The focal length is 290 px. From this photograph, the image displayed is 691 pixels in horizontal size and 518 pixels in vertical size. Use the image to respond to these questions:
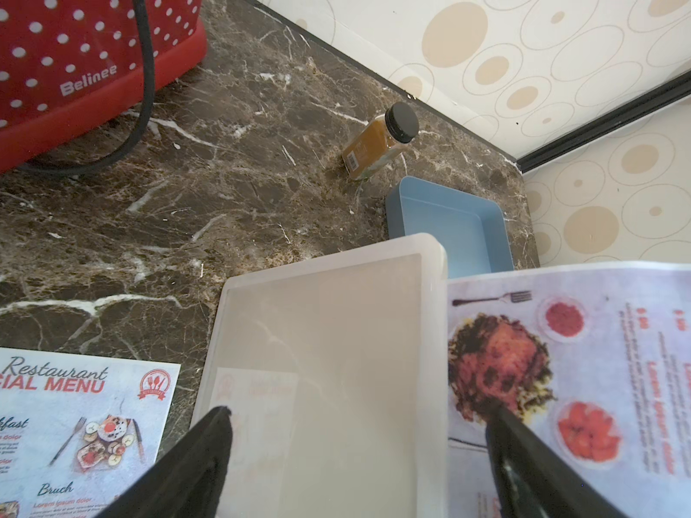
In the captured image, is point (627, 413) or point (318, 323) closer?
point (627, 413)

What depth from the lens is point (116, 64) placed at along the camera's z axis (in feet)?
0.755

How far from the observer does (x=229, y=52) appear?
34.8 cm

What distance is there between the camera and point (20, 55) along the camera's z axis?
0.564 ft

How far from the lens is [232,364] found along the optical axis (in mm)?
234

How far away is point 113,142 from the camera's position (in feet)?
0.871

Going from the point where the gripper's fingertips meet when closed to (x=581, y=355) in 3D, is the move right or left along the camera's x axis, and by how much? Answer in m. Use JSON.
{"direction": "right", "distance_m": 0.101}

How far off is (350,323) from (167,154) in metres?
0.248

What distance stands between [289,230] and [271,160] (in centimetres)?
8.1

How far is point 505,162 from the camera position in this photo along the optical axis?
2.267 ft

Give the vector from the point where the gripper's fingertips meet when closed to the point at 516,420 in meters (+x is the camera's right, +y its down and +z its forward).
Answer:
(0.046, -0.006, -0.013)

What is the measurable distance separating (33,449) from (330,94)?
17.66 inches

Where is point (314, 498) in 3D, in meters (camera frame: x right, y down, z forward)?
(-0.015, 0.114, 0.148)

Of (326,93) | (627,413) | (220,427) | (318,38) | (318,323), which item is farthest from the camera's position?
(318,38)

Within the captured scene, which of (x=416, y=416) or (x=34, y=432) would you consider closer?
(x=416, y=416)

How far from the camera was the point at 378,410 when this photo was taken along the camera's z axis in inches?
5.46

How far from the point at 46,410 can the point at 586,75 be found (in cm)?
86.4

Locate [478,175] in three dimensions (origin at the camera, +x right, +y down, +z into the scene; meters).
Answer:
(0.286, -0.167, 0.608)

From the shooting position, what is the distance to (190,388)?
25.5cm

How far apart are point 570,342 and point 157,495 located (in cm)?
15.8

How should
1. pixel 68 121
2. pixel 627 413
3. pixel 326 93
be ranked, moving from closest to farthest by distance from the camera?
pixel 627 413 → pixel 68 121 → pixel 326 93

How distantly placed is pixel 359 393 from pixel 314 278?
0.077m

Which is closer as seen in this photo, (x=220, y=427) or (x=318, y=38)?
(x=220, y=427)

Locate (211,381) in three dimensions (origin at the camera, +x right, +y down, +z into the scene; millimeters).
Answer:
(-111, 96, 247)

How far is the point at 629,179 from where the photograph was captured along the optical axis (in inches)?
23.72

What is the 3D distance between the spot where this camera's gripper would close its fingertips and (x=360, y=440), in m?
0.055

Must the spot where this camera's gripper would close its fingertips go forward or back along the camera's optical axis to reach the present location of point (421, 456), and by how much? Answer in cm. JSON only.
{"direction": "forward", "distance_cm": 2.4}
